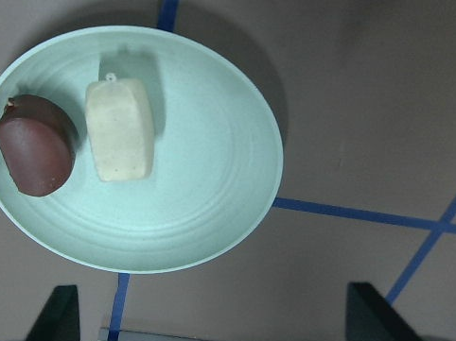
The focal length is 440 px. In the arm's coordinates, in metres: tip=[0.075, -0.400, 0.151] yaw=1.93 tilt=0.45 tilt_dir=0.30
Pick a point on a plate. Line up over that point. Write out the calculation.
Plate: pixel (207, 193)
Going straight down, the gripper lands at: (200, 105)
Error right in the picture ≈ 0.008 m
Error up in the picture ≈ -0.073 m
Picture right, in the arm's axes = (cos(yaw), sin(yaw)) = (cos(1.93), sin(1.93)) = (-0.352, 0.936)
Picture up, in the arm's axes = (-sin(yaw), cos(yaw)) = (-0.936, -0.352)
Move = error right × picture right + error up × picture up = 0.008 × (-0.352, 0.936) + (-0.073) × (-0.936, -0.352) = (0.066, 0.033) m
Goal = tip + move = (0.075, -0.400) + (0.066, 0.033) = (0.141, -0.367) m
Distance to move = √(0.066² + 0.033²) = 0.074 m
Already lined up (within 0.02 m)? 0.074 ≥ 0.02, so no
